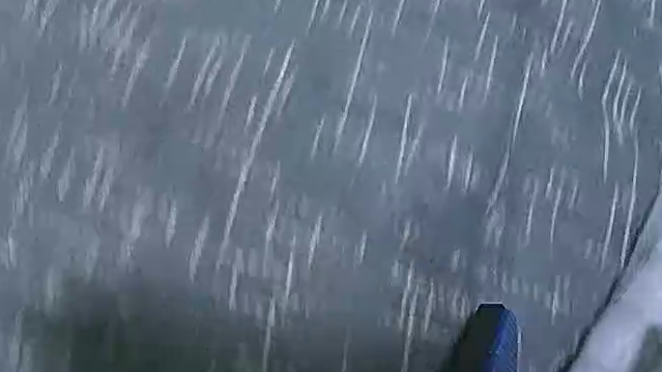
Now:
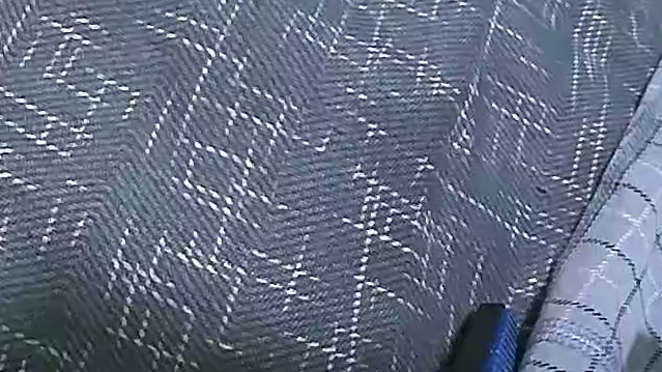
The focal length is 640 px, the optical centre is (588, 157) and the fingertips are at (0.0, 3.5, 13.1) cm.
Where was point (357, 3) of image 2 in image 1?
[383, 101]
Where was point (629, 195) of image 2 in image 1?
[660, 265]
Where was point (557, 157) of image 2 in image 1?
[589, 235]
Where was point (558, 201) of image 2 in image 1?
[591, 277]
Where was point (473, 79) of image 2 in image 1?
[503, 164]
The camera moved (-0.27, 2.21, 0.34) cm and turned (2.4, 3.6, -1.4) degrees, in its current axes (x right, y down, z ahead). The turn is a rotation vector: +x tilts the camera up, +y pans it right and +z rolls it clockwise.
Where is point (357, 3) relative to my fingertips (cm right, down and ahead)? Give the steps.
Same point in image 1: (383, 101)
Lens distortion: large, but it has little effect on this depth
Without the rotation = (383, 101) rotated by (-2.4, -3.6, 1.4) degrees = (340, 121)
Disparity in y = 121 − 3 = 118 px
Pixels from centre = 121 − 157 = -36 px
Depth = (focal length × move down − pixels from centre × move ahead) ÷ disparity = (640 × 2.21 − (-36) × 0.34) ÷ 118 = (1414.4 − (-12.24)) ÷ 118 = 1426.64 ÷ 118 = 12.1 cm
Right of the camera ≈ -4.6 cm
Down from the camera ≈ -3.1 cm
Offset = (right, down, depth) − fingertips = (-4.6, -3.1, 12.1) − (0.0, 3.5, 13.1) = (-4.6, -6.6, -1.0) cm
Between the fingers? no
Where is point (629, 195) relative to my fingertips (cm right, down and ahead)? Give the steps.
Same point in image 1: (660, 265)
Lens distortion: small
Without the rotation = (660, 265) rotated by (-2.4, -3.6, 1.4) degrees = (617, 293)
Disparity in y = 293 − 195 = 98 px
Pixels from centre = 293 − 157 = 136 px
Depth = (focal length × move down − pixels from centre × move ahead) ÷ disparity = (640 × 2.21 − 136 × 0.34) ÷ 98 = (1414.4 − 46.24) ÷ 98 = 1368.16 ÷ 98 = 14.0 cm
Right of the camera = (x − centre x) × depth ÷ focal length = (629 − 588) × 14.0 ÷ 640 = 0.9 cm
Down from the camera = (y − centre y) × depth ÷ focal length = (195 − 157) × 14.0 ÷ 640 = 0.8 cm
Offset = (right, down, depth) − fingertips = (0.9, 0.8, 14.0) − (0.0, 3.5, 13.1) = (0.9, -2.7, 0.9) cm
Between the fingers? no
